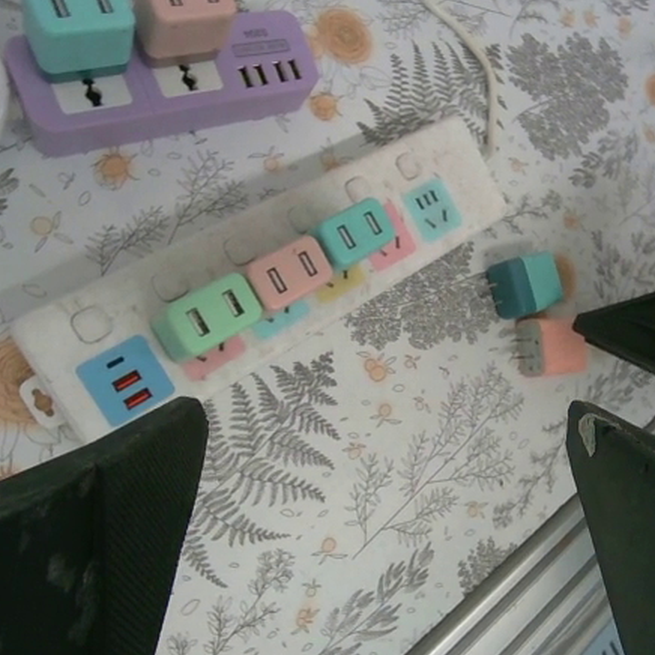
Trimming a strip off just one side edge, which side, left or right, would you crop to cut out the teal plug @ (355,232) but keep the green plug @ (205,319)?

right

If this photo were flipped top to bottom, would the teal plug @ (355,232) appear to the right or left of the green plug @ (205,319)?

right

